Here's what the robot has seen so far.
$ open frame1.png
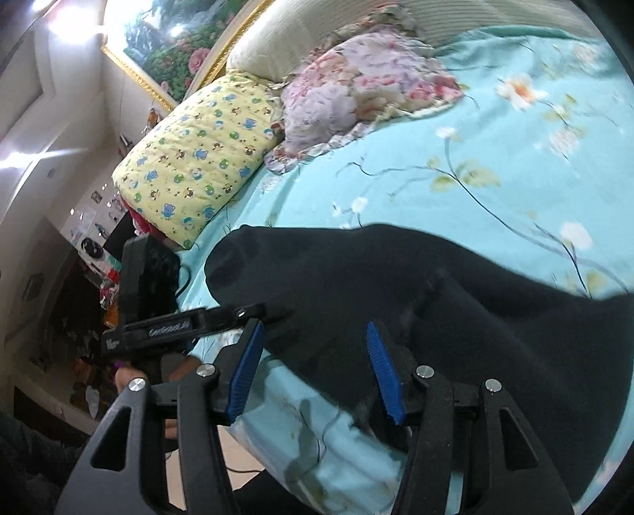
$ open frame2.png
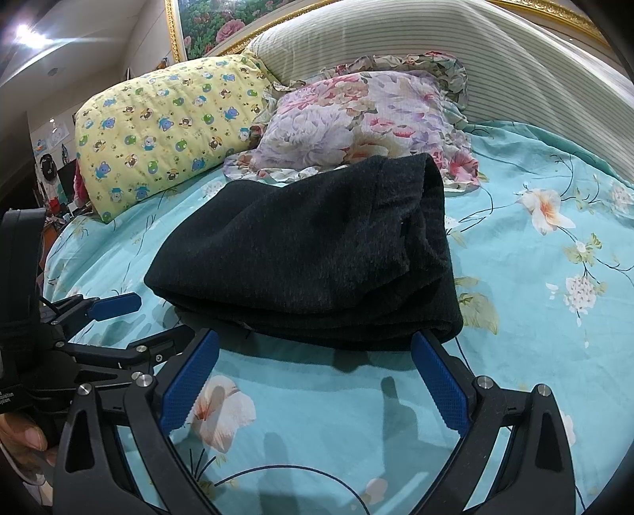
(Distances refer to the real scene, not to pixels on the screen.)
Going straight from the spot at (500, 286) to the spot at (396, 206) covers 5.1 inches.
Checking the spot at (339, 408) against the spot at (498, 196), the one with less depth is the spot at (339, 408).
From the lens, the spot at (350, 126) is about 13.5 inches away.
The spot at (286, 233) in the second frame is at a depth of 5.9 inches.
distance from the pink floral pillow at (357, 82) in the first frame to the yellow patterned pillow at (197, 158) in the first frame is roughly 16.3 inches
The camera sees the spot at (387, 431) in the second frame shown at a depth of 4.2 inches.
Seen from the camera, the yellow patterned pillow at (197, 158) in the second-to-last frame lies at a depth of 20.6 inches.
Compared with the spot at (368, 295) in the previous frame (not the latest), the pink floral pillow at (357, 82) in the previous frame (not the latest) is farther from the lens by 7.1 inches.
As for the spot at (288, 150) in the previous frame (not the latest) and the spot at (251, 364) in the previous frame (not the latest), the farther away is the spot at (288, 150) in the previous frame (not the latest).
